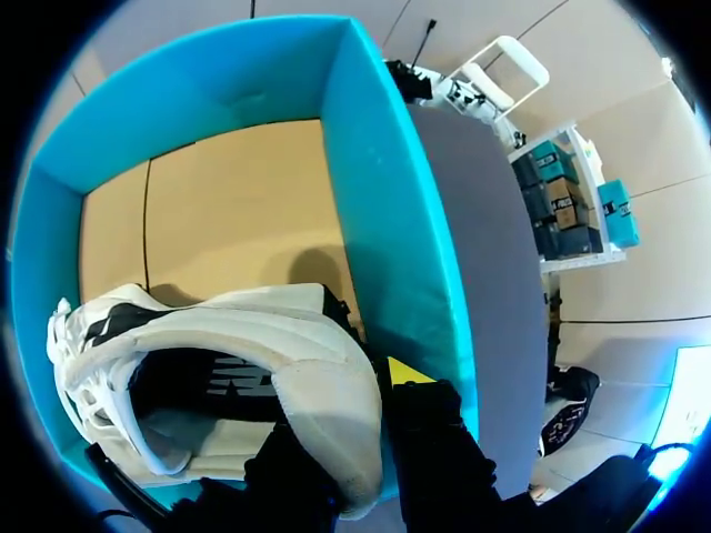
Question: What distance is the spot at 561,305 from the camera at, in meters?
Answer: 1.38

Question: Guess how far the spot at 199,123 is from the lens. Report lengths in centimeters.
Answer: 15

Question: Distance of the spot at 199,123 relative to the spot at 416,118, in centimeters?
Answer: 27

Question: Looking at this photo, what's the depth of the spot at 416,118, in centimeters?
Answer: 27

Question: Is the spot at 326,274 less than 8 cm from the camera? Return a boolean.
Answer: False

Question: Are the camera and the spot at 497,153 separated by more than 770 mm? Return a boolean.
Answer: False

